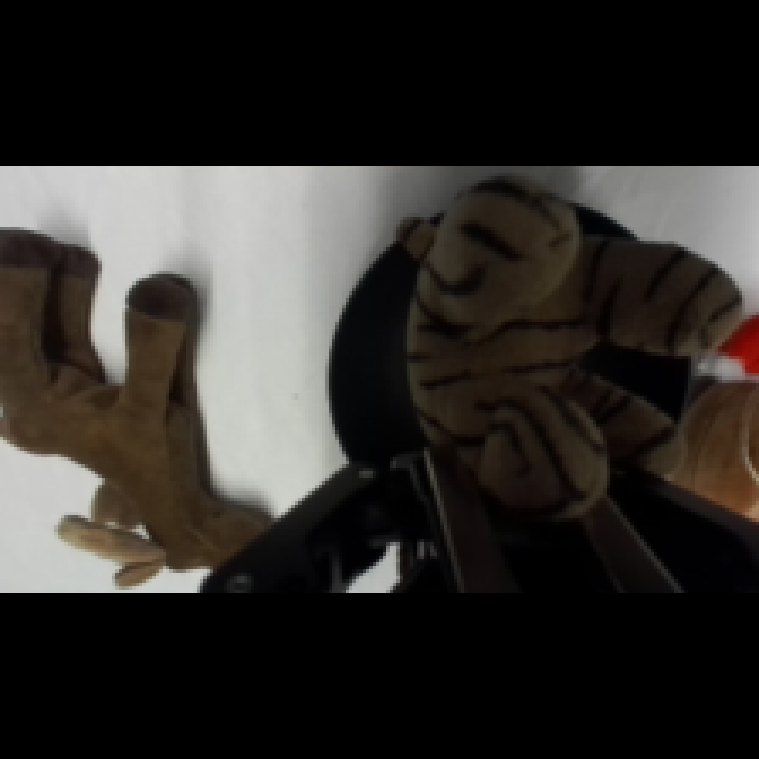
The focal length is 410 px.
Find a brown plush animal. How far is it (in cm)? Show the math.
Pixel: (144, 438)
Edges: (55, 242), (164, 563)
Apparent size = √((164 − 55)² + (563 − 242)²) = 339 px
True size ≈ 19.1 cm
Distance from the camera = focal length × true size / apparent size = 410 × 19.1 / 339 = 23.1 cm
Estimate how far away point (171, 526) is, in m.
0.24
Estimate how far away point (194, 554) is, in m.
0.25
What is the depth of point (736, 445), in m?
0.21
